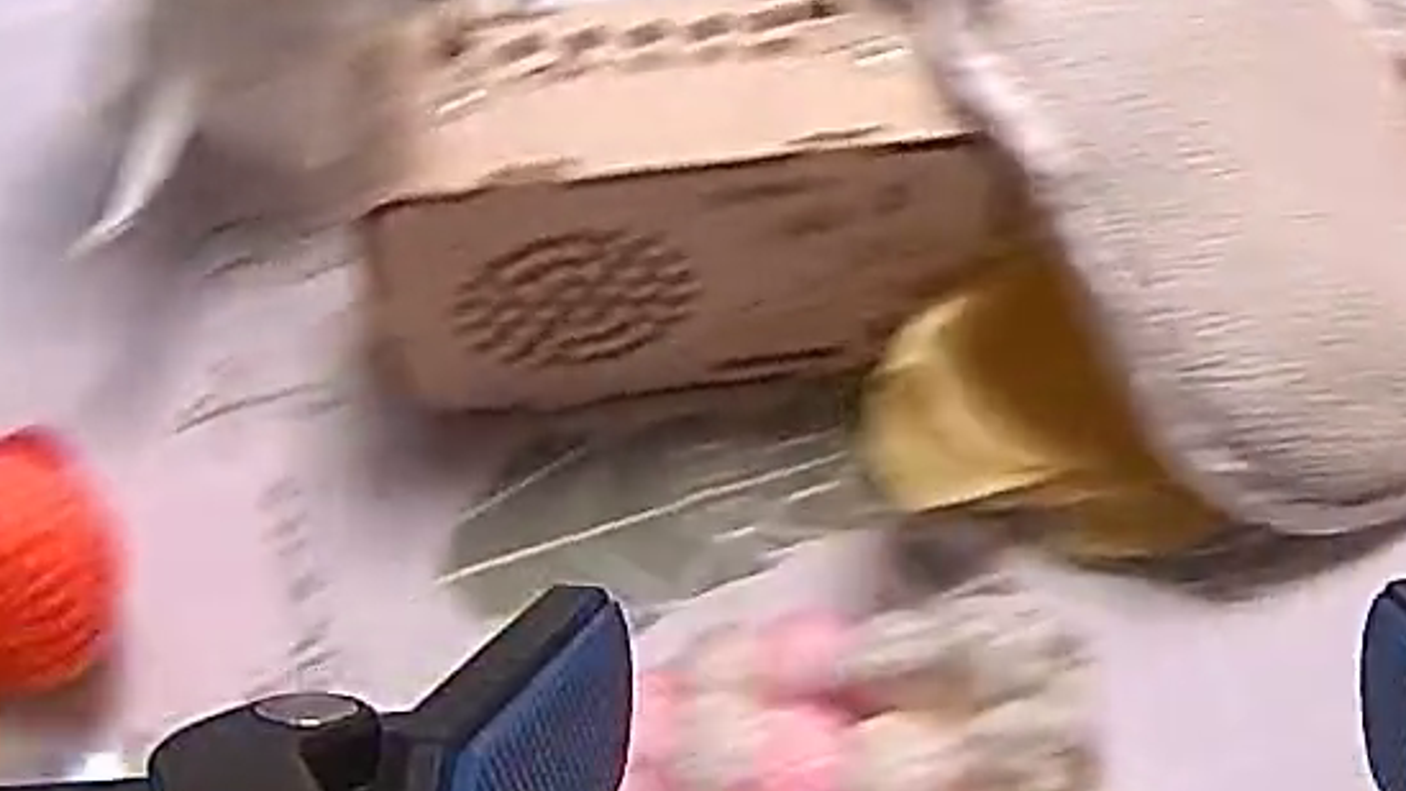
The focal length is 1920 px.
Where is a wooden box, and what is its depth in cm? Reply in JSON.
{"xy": [649, 203], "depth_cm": 31.0}
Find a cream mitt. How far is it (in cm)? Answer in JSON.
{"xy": [1217, 177], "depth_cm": 33.2}
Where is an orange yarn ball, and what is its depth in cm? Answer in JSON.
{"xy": [8, 561], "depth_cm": 27.6}
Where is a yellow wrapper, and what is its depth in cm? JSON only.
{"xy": [987, 433], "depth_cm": 33.6}
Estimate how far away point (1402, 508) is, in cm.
35.3
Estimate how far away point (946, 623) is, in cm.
29.8
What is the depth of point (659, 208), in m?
0.313
